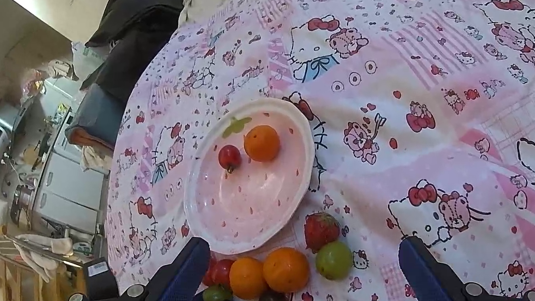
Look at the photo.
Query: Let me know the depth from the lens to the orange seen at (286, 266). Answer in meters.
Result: 0.197 meters
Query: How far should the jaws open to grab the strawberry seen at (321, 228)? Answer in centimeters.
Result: 3.1 centimeters
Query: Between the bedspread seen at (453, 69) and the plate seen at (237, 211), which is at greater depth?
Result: the plate
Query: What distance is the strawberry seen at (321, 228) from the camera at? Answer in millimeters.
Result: 200 millimeters
